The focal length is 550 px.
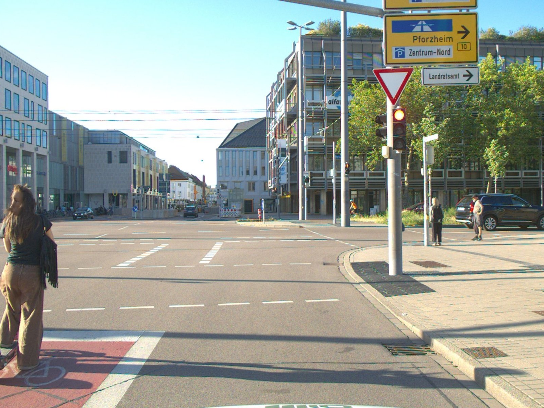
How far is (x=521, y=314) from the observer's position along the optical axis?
23.2ft

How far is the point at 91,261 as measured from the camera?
44.7ft

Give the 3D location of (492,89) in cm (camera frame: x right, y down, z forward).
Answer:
(2289, -1132, 5670)

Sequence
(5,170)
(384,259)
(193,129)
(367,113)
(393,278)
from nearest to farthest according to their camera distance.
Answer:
(393,278)
(384,259)
(193,129)
(367,113)
(5,170)

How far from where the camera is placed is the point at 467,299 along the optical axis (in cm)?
815

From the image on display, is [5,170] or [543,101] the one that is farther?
[5,170]

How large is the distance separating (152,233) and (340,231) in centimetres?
863

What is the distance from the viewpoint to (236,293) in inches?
355

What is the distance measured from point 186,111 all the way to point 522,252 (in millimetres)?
23291

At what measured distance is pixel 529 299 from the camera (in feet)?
26.3

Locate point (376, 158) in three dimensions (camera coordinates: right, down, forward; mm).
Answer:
(11784, -4889, 61408)

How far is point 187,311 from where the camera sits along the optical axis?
24.9 ft

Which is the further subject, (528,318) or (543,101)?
(543,101)

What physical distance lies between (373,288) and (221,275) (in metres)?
3.28

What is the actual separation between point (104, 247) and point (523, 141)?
49868mm

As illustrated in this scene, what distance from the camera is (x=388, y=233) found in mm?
24447

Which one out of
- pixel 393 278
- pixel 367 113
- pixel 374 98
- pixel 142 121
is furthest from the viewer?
pixel 367 113

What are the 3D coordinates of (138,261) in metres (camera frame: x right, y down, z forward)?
(-3.38, 1.38, 13.96)

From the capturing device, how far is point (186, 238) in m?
22.1

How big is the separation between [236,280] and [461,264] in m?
5.57

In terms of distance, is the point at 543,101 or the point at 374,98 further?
the point at 543,101

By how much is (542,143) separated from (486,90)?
32.1 ft

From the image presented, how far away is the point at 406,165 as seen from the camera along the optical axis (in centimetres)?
6695
